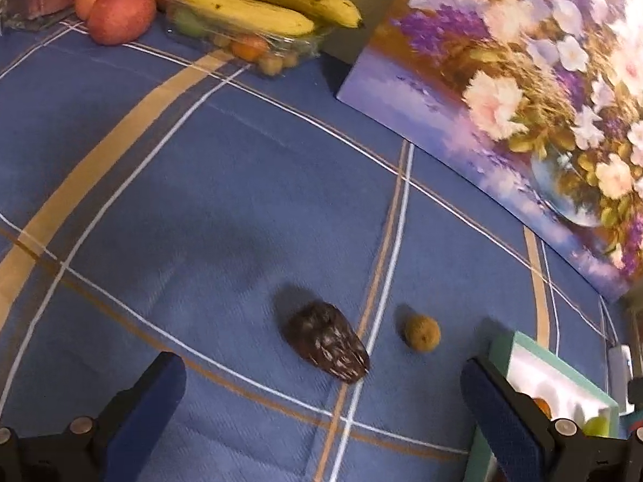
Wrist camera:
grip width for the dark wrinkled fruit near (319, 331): 3.2 centimeters
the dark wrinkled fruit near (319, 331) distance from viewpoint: 17.7 centimeters
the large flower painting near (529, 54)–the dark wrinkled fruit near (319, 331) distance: 33.2 centimeters
